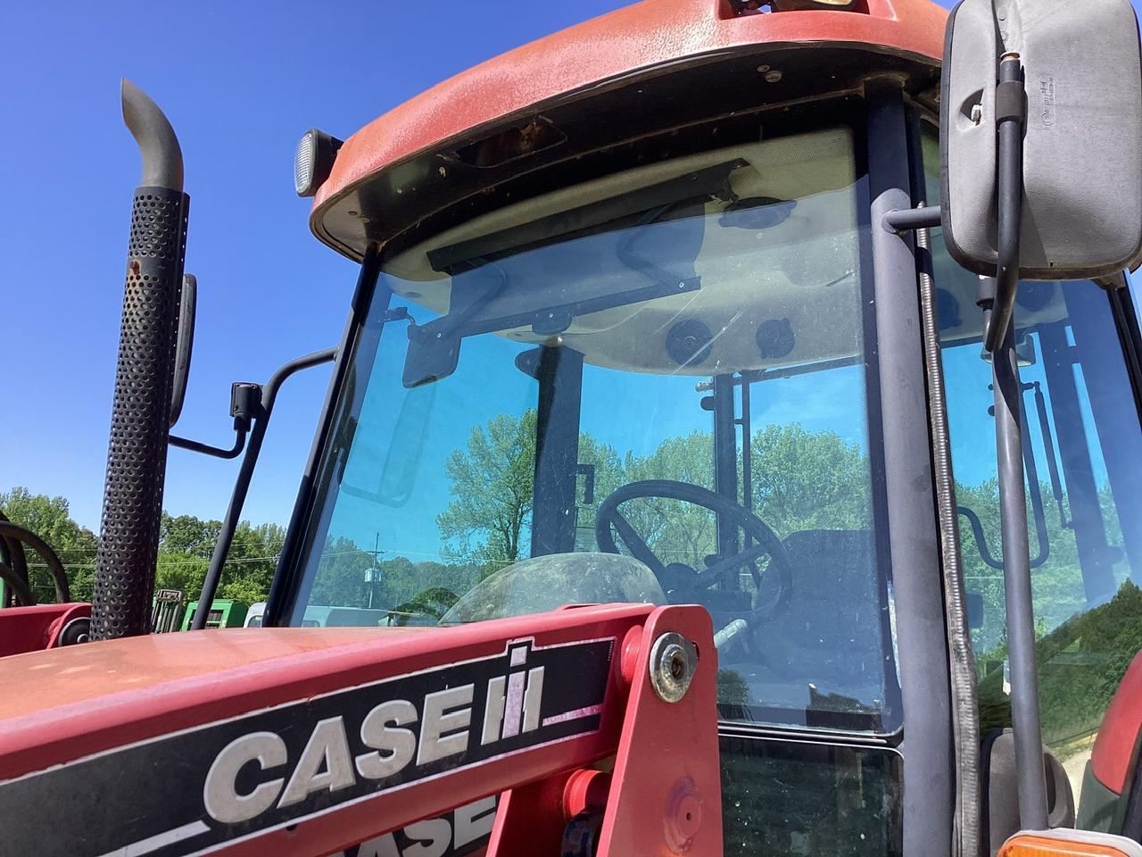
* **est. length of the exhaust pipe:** 0.85 meters.
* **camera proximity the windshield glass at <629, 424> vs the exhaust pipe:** The exhaust pipe.
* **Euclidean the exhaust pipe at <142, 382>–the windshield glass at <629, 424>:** 0.91 meters.
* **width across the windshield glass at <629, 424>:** 1.04 meters.
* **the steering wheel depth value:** 2.56 meters.
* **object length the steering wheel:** 0.37 meters.
